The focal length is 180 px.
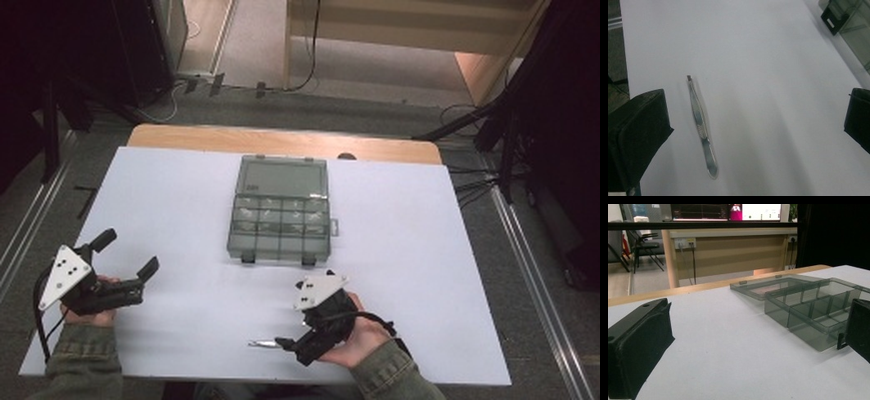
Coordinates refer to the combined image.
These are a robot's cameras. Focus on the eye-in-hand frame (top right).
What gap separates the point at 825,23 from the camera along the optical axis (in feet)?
0.610

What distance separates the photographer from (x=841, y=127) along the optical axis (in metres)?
0.147

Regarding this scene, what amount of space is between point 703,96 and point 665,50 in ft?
0.219

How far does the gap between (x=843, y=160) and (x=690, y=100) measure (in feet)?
0.442

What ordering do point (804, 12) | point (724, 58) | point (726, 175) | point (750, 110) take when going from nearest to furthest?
point (726, 175)
point (750, 110)
point (724, 58)
point (804, 12)

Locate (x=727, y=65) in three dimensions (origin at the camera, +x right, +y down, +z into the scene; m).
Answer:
(-0.011, -0.031, 0.173)

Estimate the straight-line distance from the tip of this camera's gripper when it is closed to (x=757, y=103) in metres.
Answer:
0.046

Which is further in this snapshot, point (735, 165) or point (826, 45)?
point (826, 45)

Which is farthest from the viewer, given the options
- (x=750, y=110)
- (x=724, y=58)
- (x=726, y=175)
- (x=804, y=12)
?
(x=804, y=12)

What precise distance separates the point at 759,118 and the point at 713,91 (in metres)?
0.049

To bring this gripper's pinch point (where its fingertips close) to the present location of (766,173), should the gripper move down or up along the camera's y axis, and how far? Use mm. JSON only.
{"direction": "down", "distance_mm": 51}

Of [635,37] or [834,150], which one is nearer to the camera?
[834,150]

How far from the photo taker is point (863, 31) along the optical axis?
0.511 feet

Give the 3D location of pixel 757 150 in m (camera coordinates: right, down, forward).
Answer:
(0.015, 0.041, 0.141)

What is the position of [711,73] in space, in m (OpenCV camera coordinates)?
(-0.026, -0.023, 0.170)

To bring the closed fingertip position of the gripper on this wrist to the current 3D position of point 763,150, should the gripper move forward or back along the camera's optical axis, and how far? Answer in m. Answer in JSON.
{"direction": "forward", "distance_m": 0.029}

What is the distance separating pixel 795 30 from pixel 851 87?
8.2cm

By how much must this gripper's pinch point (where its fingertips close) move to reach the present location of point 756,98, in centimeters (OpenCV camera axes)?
(0.4, -0.6, 4.7)

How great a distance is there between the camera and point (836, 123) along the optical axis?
14.9 cm

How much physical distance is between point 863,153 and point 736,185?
0.339 feet

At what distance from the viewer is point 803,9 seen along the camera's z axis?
20.3 cm

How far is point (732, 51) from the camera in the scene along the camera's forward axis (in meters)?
0.180

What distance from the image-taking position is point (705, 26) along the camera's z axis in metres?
0.194

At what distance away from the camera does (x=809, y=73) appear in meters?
0.169

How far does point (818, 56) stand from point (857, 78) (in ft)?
0.140

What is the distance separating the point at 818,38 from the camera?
0.608 ft

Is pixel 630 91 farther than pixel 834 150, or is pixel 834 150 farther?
pixel 630 91
